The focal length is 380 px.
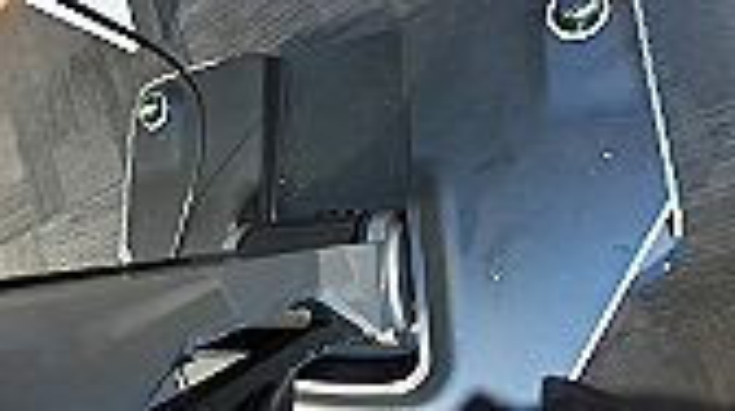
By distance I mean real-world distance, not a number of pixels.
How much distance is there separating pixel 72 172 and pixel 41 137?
147 mm

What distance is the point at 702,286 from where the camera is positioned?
1.949ft

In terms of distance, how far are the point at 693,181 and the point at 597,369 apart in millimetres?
343

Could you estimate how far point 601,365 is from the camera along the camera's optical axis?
0.637m

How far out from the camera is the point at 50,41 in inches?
39.00

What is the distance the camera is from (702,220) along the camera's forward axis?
1.967 ft

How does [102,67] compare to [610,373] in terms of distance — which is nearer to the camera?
[610,373]

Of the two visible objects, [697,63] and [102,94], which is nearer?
[697,63]

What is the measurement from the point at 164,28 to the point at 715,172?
1104 millimetres

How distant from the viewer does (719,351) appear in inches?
23.09

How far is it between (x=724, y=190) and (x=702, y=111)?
0.128 meters

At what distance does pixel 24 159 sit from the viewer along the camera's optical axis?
103.5 cm

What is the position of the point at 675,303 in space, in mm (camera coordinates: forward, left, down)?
(605, -509, 152)

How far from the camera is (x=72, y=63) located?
3.167 ft

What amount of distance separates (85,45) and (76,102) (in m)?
0.143

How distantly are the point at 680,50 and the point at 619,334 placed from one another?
1.526ft

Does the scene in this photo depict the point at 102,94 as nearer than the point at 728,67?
No

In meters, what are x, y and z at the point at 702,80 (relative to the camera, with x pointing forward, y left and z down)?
(0.587, -0.536, -0.199)

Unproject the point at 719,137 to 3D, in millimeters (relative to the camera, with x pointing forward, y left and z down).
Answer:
(591, -566, -111)

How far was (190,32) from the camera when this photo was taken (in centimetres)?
85.1

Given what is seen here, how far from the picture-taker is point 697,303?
59.5 centimetres
